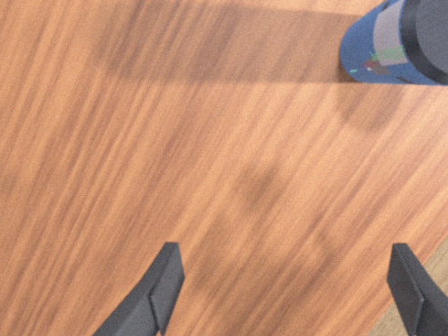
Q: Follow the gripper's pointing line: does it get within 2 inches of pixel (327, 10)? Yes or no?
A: No
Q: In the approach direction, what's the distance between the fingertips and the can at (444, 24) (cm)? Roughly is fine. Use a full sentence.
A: The along-axis distance from the fingertips to the can at (444, 24) works out to 5 centimeters.
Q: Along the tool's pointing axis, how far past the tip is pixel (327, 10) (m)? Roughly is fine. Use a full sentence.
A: The forward distance from the fingertips along the tool axis to pixel (327, 10) is 0.19 meters.
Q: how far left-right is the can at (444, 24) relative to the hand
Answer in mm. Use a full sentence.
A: I need to move sideways to line up with the can at (444, 24), and the move is 63 millimeters to the right.
